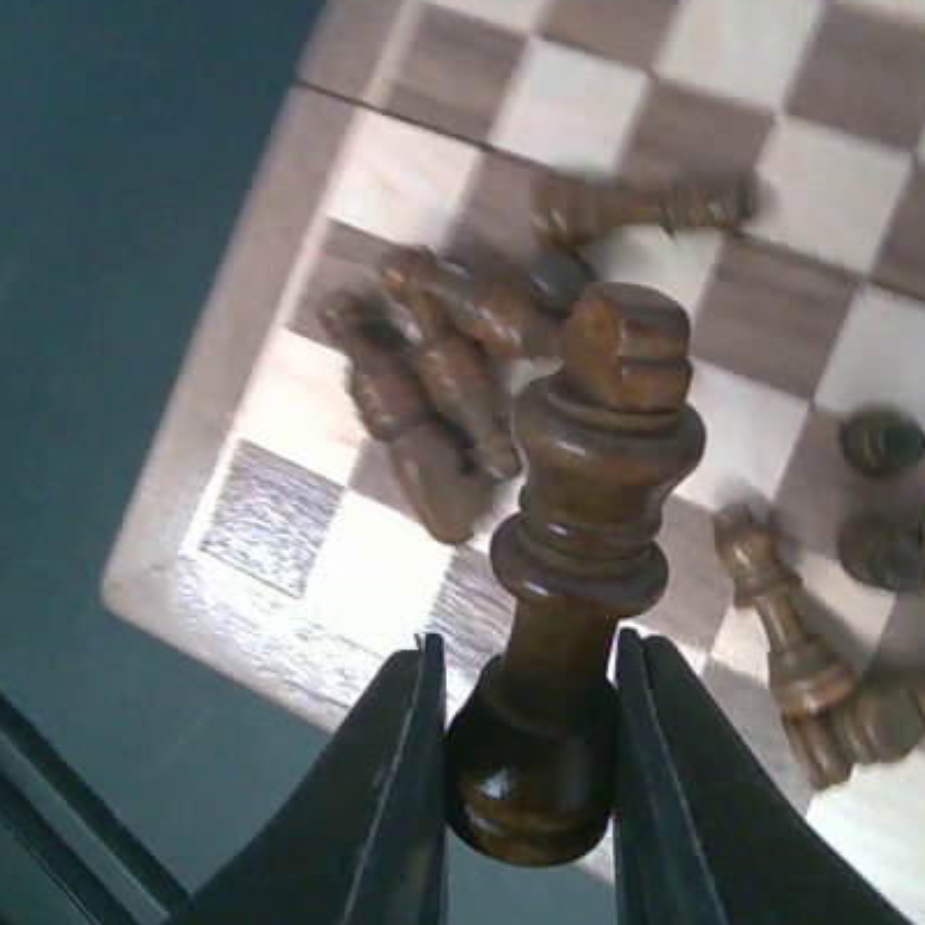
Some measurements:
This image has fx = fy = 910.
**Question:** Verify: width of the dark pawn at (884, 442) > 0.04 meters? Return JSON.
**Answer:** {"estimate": false}

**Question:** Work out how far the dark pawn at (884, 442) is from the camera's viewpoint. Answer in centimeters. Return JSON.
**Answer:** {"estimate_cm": 18.3}

